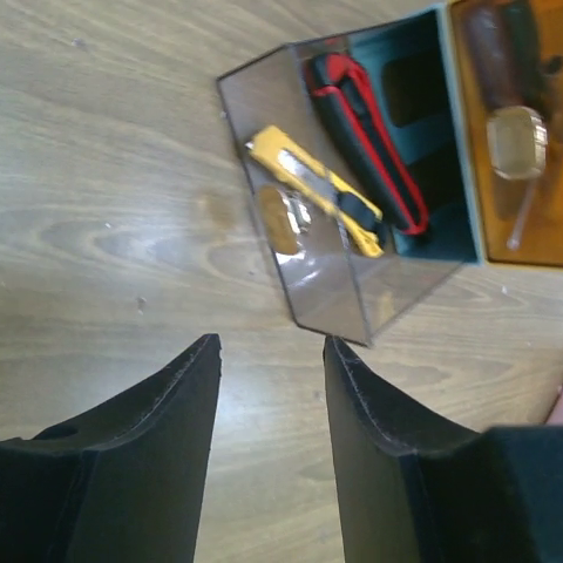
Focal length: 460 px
[request] Measure how far the yellow utility knife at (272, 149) is from the gripper's fingertips.
[A] 3 inches
[B] 1 inch
[C] 6 inches
[D] 2 inches
[reply] [C] 6 inches
